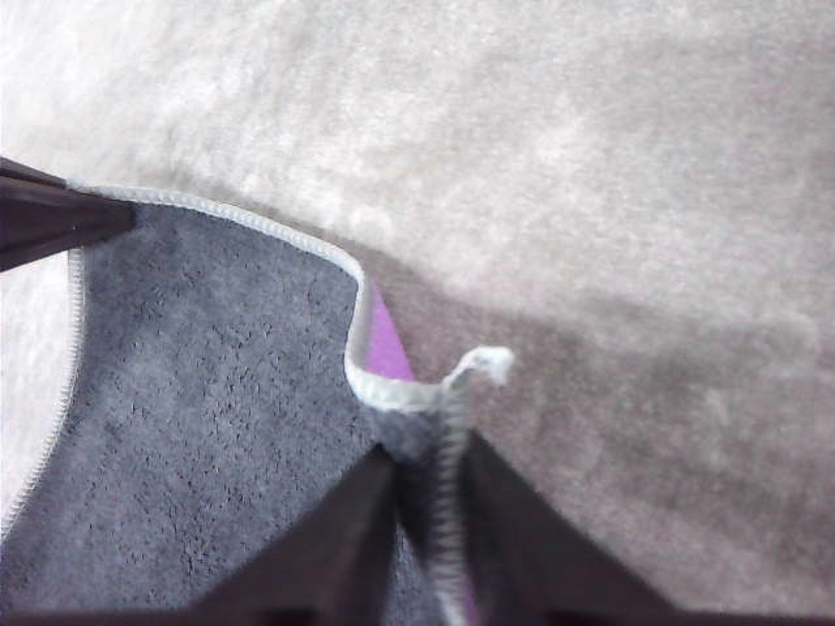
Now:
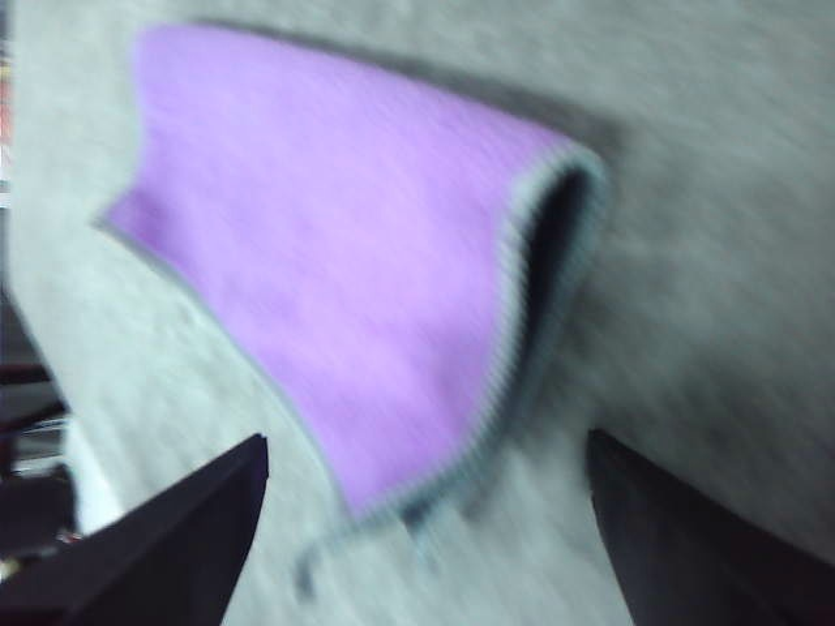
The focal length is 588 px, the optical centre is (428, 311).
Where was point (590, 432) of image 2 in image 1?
moved
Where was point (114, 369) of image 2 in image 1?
out of view
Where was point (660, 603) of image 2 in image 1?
on the gripper
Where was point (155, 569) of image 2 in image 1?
on the gripper
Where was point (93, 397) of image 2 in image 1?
out of view
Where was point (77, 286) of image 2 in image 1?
out of view
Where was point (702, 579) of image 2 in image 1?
on the gripper
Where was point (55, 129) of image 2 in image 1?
out of view
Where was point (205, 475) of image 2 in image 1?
on the gripper
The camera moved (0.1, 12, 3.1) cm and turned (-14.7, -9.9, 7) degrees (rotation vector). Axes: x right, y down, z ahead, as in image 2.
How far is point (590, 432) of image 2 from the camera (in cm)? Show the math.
Same point in image 1: it moved, so can't triangulate
Estimated depth ≈ 12.5 cm
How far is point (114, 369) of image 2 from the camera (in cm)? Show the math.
Same point in image 1: out of view, so can't triangulate
Estimated depth ≈ 38.4 cm
